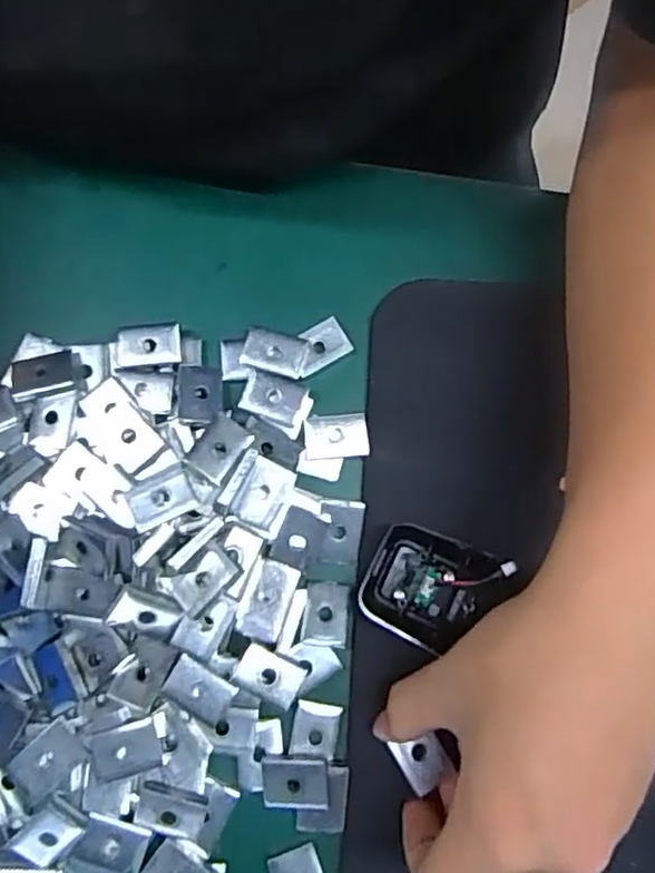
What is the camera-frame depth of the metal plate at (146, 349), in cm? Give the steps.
Opposite edges: (111, 356), (181, 349)
Real size across the view ≈ 3.2 cm
Apparent size = √((181 − 111)² + (356 − 349)²) = 70 px
Focal length ≈ 690 px
Distance from the camera = focal length × real size / apparent size = 690 × 3.2 / 70 = 31.5 cm
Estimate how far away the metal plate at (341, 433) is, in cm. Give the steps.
Opposite edges: (304, 437), (368, 437)
Real size across the view ≈ 2.9 cm
Apparent size = 368 − 304 = 64 px
Distance from the camera = focal length × real size / apparent size = 690 × 2.9 / 64 = 31.3 cm
